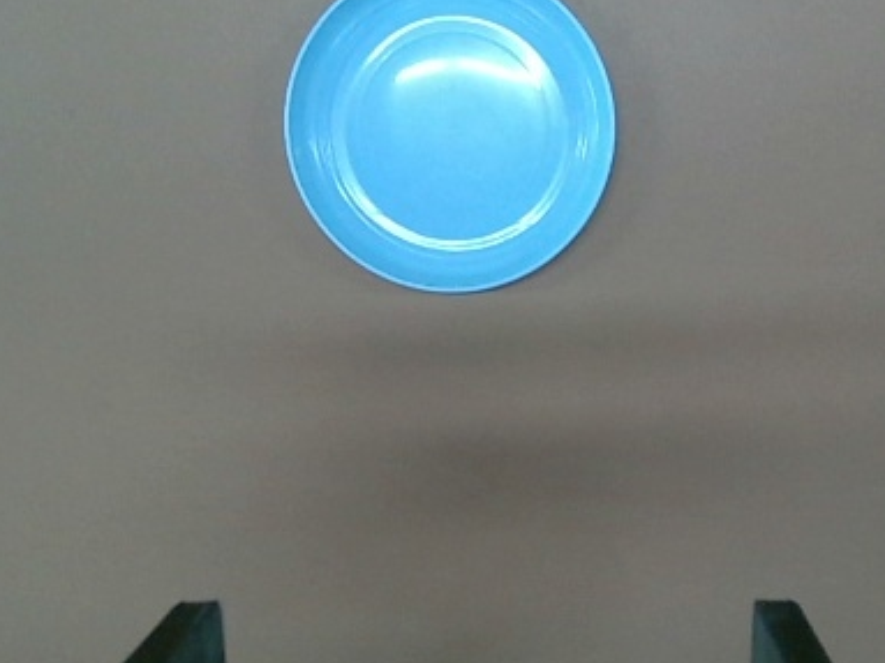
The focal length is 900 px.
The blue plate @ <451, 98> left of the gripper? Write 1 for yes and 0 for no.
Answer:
1
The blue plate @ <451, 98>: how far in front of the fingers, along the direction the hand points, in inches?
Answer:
15.7 in
